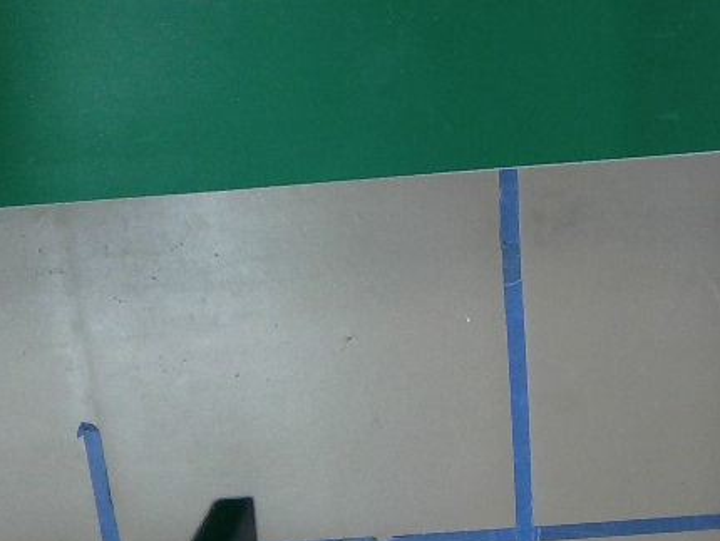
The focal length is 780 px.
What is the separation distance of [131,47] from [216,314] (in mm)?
158

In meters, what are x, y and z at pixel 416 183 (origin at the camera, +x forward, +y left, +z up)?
(0.413, -0.030, 0.046)

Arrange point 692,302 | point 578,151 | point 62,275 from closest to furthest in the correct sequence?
point 578,151
point 692,302
point 62,275

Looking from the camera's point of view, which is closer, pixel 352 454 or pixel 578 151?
pixel 578 151

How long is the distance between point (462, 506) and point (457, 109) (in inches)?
9.63

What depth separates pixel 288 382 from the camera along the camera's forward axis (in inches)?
17.71

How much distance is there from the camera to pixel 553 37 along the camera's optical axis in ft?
1.049

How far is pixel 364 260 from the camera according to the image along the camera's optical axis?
427mm

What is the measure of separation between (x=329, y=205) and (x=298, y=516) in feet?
0.614

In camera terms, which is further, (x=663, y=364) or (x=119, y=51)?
(x=663, y=364)

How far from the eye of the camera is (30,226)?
1.439 feet

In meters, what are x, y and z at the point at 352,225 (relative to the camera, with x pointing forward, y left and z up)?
(0.422, 0.004, 0.025)

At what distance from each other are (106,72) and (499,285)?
0.732ft

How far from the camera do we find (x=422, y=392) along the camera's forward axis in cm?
44.4

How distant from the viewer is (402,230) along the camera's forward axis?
0.421 m

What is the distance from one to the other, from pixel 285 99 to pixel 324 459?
0.219 metres

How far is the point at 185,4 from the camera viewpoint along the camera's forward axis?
0.335 metres

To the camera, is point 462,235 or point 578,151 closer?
point 578,151

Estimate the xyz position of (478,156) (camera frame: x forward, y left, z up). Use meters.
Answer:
(0.335, -0.051, 0.050)

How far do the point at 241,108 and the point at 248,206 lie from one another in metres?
0.090

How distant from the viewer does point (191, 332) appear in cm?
44.7

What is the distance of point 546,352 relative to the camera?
43.1 centimetres

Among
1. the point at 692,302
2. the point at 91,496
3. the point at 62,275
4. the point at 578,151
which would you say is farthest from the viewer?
the point at 91,496
